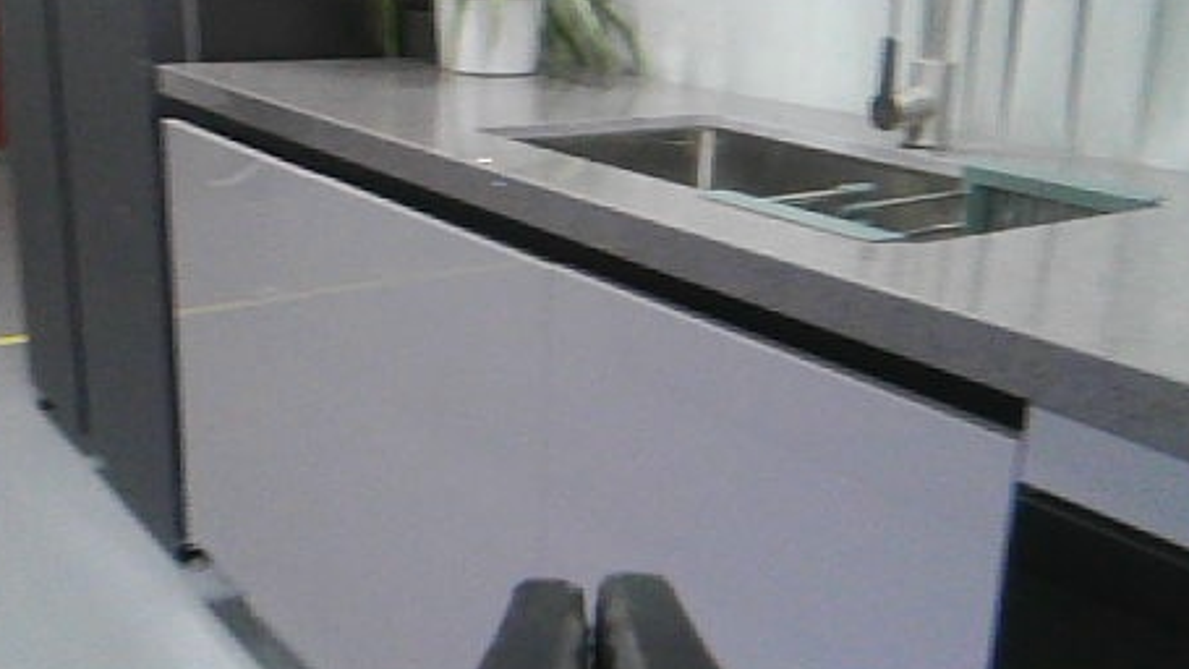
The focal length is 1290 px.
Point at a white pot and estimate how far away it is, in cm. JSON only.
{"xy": [487, 22], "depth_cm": 187.8}
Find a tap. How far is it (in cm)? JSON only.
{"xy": [918, 111], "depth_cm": 136.5}
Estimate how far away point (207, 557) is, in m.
2.192
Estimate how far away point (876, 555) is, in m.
0.883
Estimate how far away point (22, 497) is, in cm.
242.7
